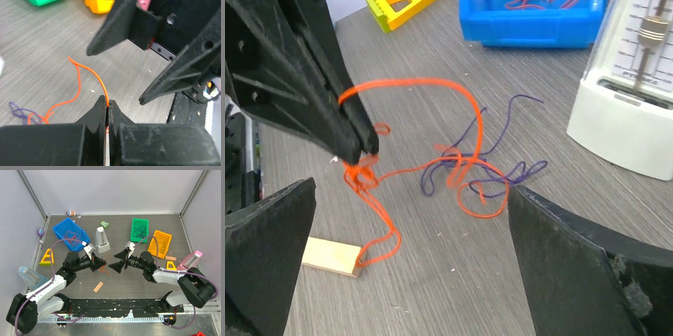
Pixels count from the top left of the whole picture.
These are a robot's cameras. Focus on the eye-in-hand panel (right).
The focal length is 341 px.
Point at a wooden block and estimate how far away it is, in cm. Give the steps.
Pixel: (331, 256)
Edges: (330, 270), (337, 241)
Apparent span = sqrt((337 - 330)**2 + (270 - 241)**2) = 30 px
Physical span ~ 2.6 cm
Depth = focal length * physical span / apparent span = 341 * 2.6 / 30 = 29.6 cm
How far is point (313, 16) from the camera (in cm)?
15.8
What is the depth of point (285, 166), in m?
0.423
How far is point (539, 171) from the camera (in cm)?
31.1
